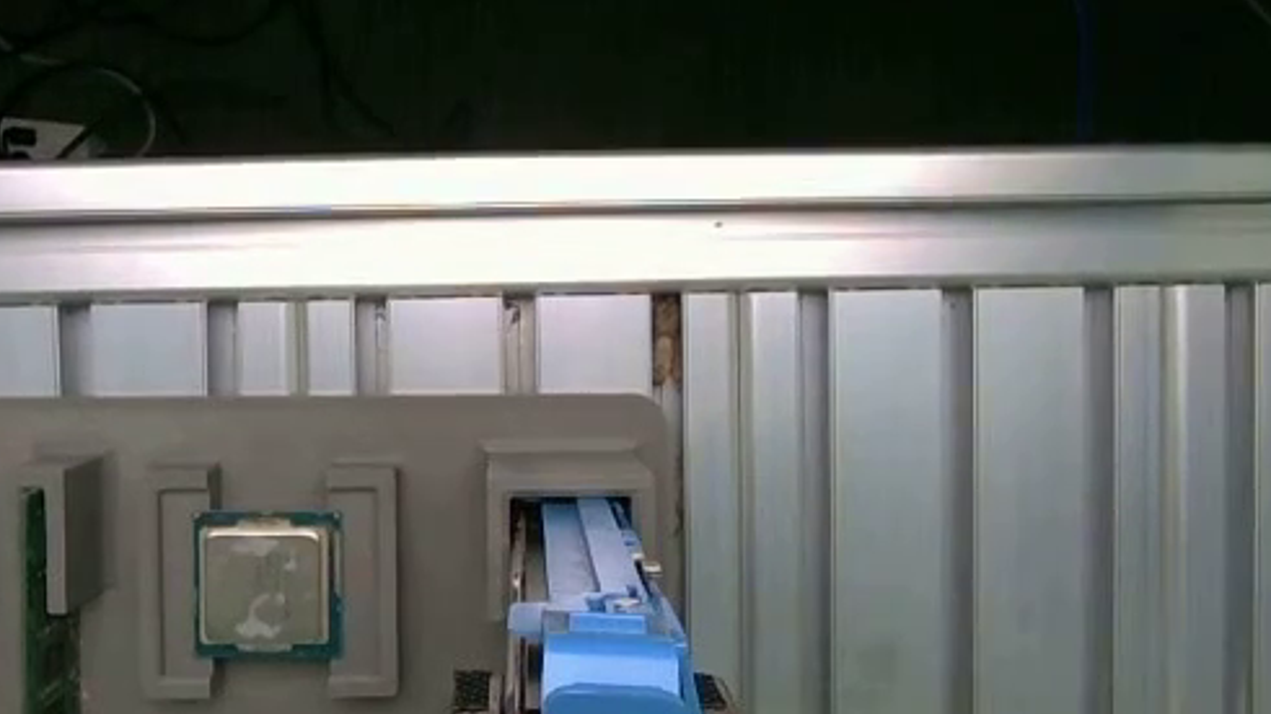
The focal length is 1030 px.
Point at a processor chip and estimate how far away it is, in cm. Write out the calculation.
Location: (265, 588)
Endpoints: (195, 587), (340, 587)
Apparent span = 340 - 195 = 145 px
Actual span ≈ 3.6 cm
Depth = focal length × actual span / apparent span = 1030 × 3.6 / 145 = 25.6 cm
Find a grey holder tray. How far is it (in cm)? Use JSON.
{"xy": [433, 459], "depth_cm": 26.9}
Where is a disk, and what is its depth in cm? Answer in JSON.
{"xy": [601, 676], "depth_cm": 13.0}
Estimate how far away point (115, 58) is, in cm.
110.1
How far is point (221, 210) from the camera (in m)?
0.275
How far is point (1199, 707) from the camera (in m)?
0.285
